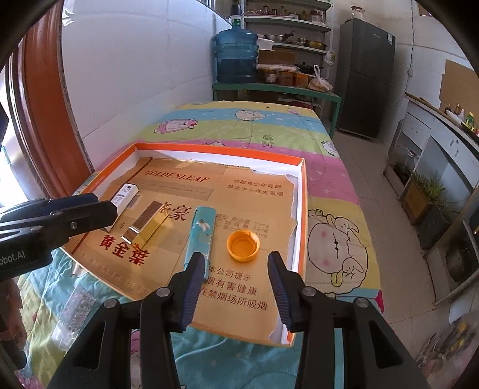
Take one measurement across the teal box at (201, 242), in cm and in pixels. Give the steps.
True size: about 2.3 cm
Opposite edges: (188, 241), (211, 243)
Size in the image = sqrt((211 - 188)^2 + (243 - 241)^2) = 23 px
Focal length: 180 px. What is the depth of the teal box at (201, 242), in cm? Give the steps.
Distance = focal length * true size / size in the image = 180 * 2.3 / 23 = 18.0 cm
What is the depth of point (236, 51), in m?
0.81
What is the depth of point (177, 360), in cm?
10.3
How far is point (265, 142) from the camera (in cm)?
34.3
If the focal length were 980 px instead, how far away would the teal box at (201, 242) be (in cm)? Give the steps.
Distance = focal length * true size / size in the image = 980 * 2.3 / 23 = 98.0 cm
